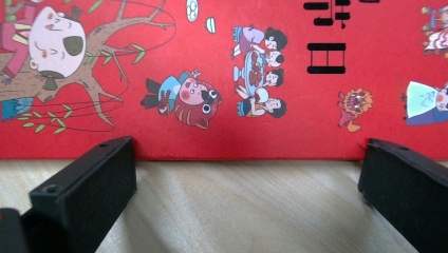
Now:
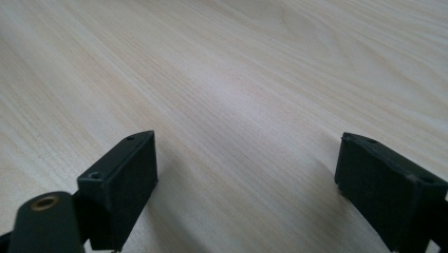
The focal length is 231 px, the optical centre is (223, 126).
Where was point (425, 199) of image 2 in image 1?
on the gripper
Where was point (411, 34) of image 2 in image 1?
out of view
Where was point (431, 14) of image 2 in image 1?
out of view
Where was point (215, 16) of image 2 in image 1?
hidden
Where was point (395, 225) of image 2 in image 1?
on the gripper
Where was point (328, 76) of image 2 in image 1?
out of view
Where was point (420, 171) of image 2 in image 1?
on the gripper
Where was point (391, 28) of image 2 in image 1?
out of view
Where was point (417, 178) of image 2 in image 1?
on the gripper
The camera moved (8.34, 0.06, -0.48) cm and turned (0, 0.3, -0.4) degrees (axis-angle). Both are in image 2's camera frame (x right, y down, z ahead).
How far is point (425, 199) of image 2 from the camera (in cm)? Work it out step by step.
Same point in image 1: it moves with the camera, so can't triangulate
Depth ≈ 5.6 cm
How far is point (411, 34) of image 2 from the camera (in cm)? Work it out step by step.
Same point in image 1: out of view, so can't triangulate
Depth ≈ 14.7 cm
